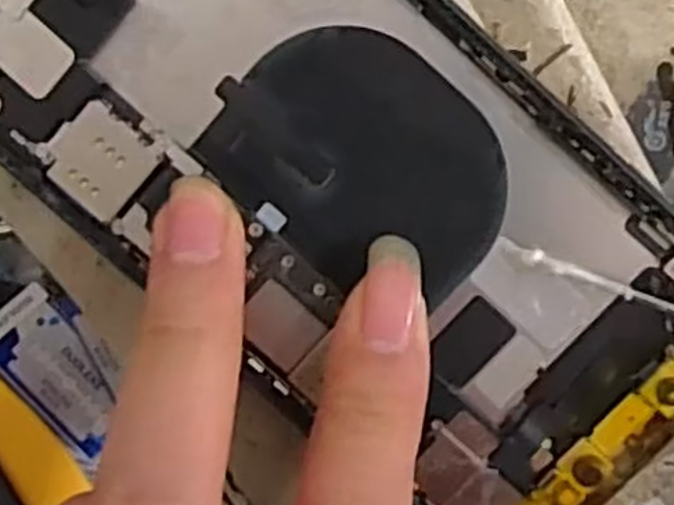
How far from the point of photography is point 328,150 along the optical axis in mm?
166

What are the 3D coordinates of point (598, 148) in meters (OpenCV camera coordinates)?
(0.046, -0.018, 0.160)

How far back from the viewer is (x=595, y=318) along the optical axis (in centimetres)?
16.9

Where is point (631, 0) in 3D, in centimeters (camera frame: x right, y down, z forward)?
(9.5, -8.1, 29.3)

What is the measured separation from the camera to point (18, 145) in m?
0.164

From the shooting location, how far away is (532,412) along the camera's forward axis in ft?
0.562

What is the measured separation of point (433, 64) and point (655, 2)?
0.162 meters

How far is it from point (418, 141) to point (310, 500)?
66 millimetres

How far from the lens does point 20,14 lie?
0.524 ft

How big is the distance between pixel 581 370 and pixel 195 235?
0.077 meters

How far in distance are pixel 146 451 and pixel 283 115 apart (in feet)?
0.213

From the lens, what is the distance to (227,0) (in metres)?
0.162

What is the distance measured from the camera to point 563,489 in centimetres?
16.9

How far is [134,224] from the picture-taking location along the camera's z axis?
0.548 feet

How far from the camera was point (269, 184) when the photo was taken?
0.168 m

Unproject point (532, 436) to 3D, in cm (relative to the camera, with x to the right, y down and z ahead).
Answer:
(3.7, 3.5, 17.1)

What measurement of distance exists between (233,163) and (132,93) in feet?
0.074

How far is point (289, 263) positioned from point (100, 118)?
43 millimetres
